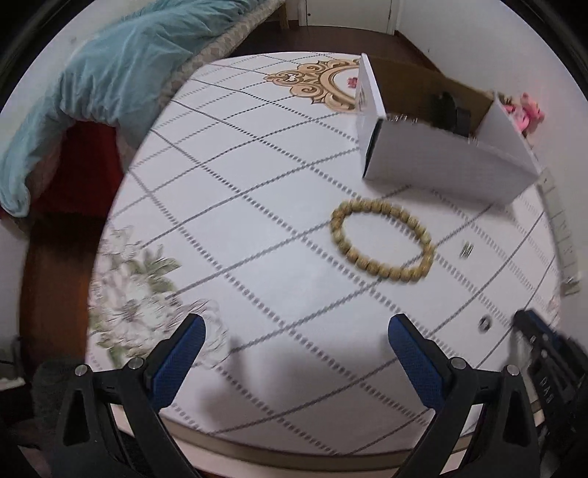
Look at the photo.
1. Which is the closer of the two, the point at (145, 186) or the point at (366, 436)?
The point at (366, 436).
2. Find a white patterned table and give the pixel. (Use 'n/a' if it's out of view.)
(257, 220)
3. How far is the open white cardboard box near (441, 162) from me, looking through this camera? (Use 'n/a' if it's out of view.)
0.141 m.
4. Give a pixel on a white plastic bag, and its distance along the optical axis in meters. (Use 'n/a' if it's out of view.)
n/a
